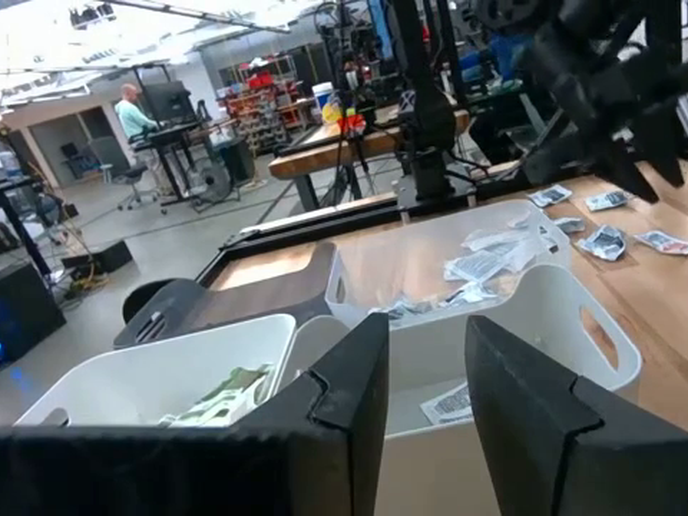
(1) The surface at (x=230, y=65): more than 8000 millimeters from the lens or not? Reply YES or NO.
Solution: NO.
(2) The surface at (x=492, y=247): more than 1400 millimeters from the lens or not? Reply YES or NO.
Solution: NO.
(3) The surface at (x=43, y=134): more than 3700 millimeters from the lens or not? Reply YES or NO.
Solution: YES.
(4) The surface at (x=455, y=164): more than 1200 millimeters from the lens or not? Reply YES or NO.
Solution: NO.
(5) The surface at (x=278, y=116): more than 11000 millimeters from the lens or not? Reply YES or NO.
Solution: NO.
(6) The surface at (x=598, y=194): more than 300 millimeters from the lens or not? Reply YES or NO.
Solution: YES.
